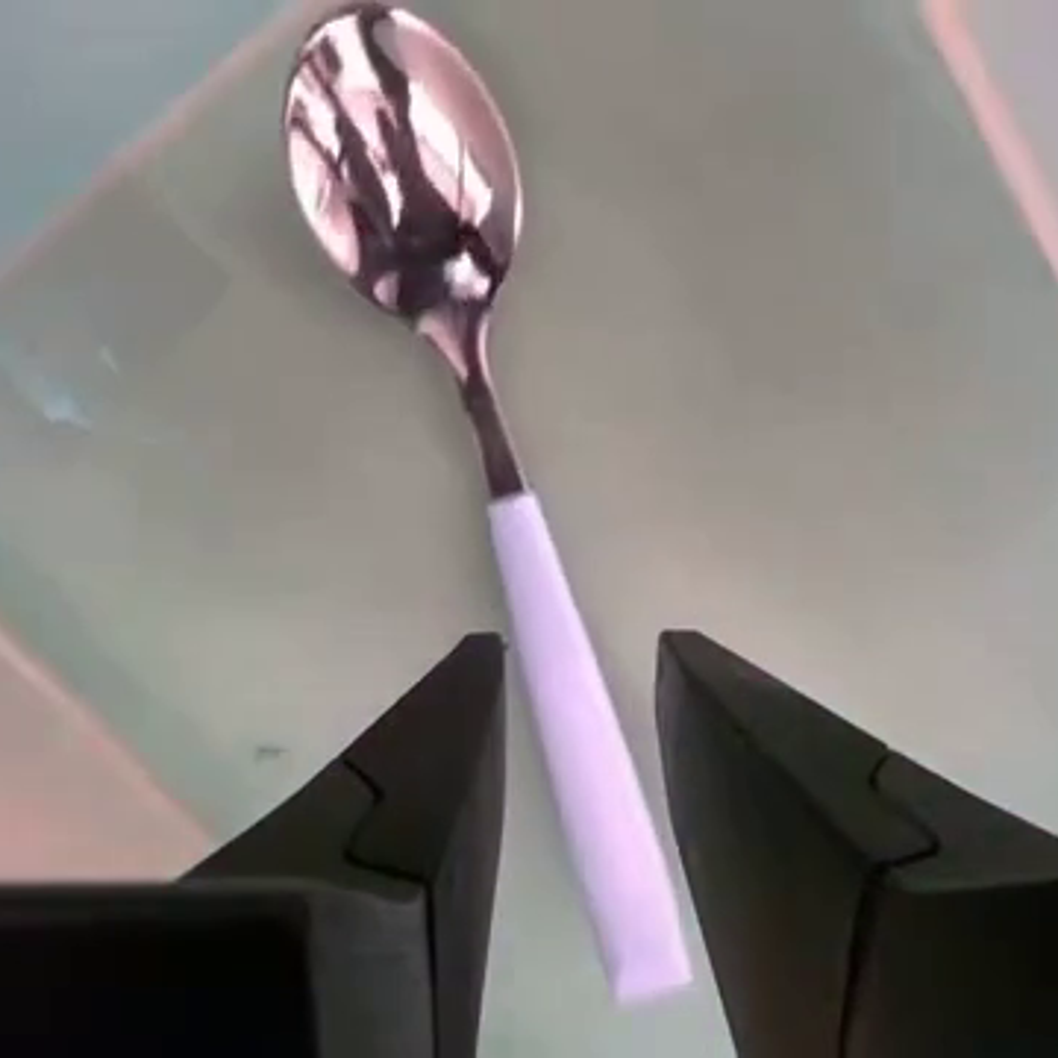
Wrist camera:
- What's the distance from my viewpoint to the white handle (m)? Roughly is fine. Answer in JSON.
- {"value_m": 0.16}
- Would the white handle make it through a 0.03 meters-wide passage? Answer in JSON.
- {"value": true}
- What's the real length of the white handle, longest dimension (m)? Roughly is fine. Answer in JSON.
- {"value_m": 0.08}
